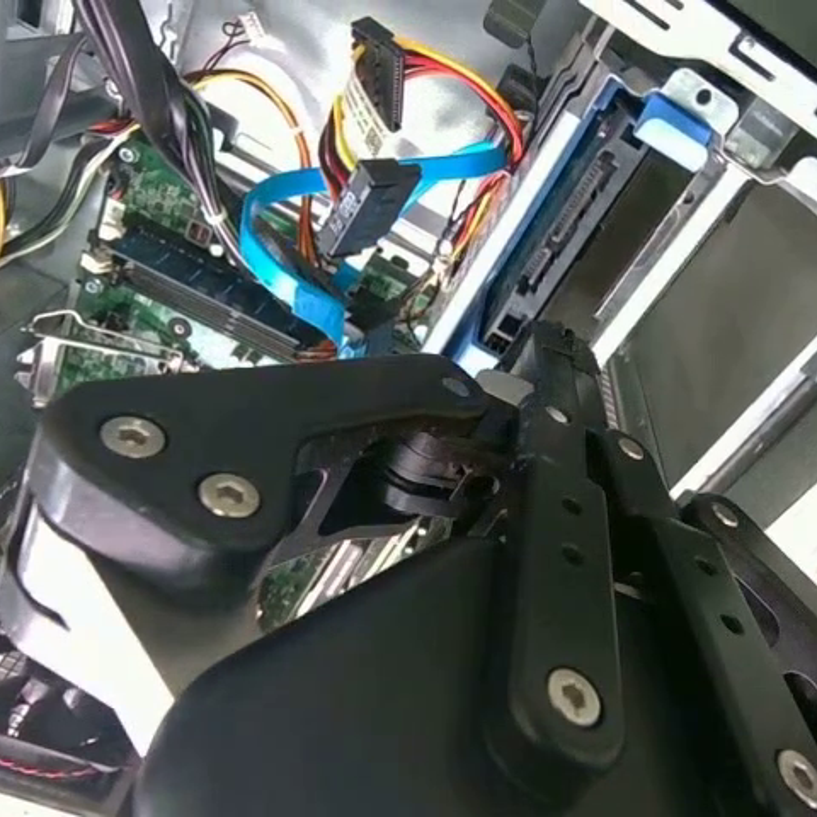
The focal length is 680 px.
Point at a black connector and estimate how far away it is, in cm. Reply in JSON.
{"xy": [380, 188], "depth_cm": 13.3}
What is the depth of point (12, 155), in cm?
21.8
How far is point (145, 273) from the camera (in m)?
0.30
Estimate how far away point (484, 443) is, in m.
0.11
